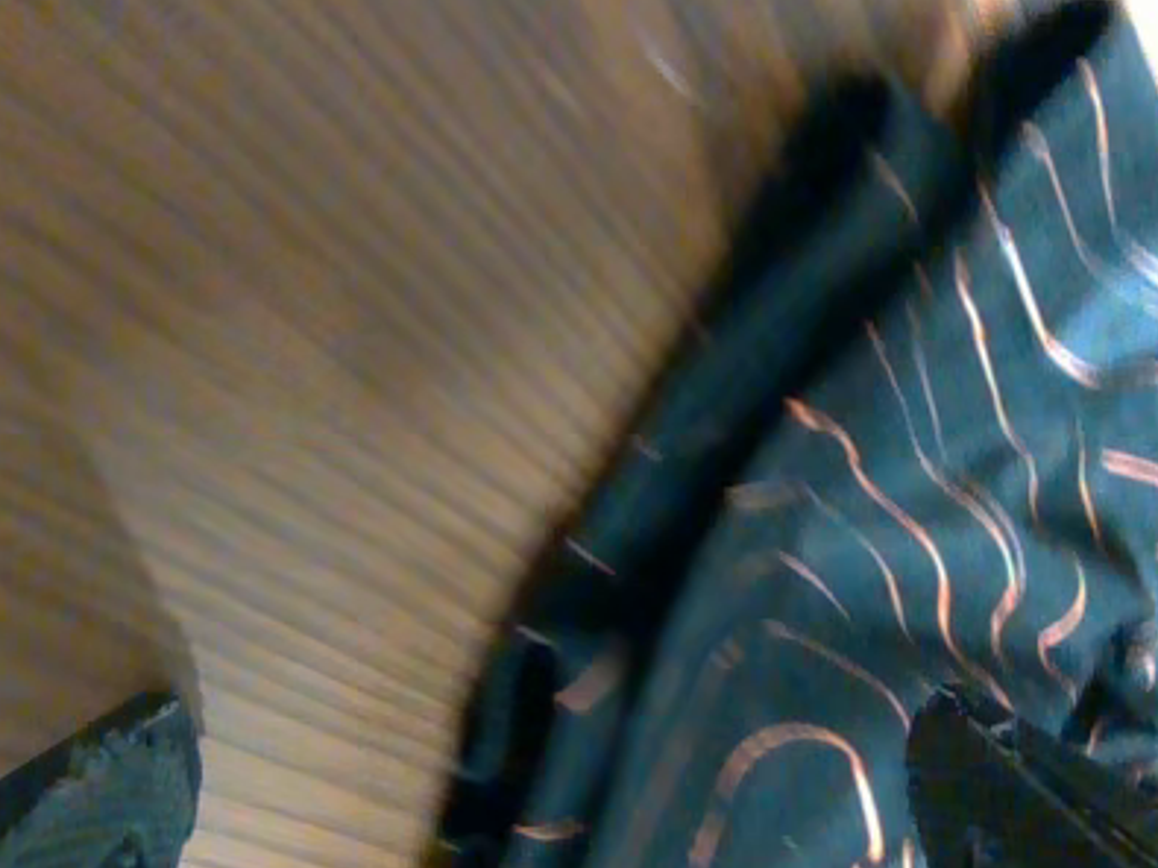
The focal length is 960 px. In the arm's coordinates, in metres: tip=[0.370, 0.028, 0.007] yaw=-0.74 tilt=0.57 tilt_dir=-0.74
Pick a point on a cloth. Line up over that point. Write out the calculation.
Cloth: pixel (945, 488)
Going straight down, the gripper lands at: (442, 613)
Error right in the image ≈ 0.078 m
Error up in the image ≈ -0.002 m
Image right, in the arm's axes = (cos(yaw), sin(yaw)) = (cos(-0.74), sin(-0.74)) = (0.738, -0.674)
Image up, in the arm's axes = (-sin(yaw), cos(yaw)) = (0.674, 0.738)
Move = error right * image right + error up * image up = 0.078 * (0.738, -0.674) + (-0.002) * (0.674, 0.738) = (0.056, -0.054) m
Goal = tip + move = (0.370, 0.028) + (0.056, -0.054) = (0.426, -0.026) m
Distance to move = sqrt(0.056^2 + (-0.054)^2) = 0.078 m
Lined up to begin with (within 0.02 m)? 0.078 >= 0.02, so no
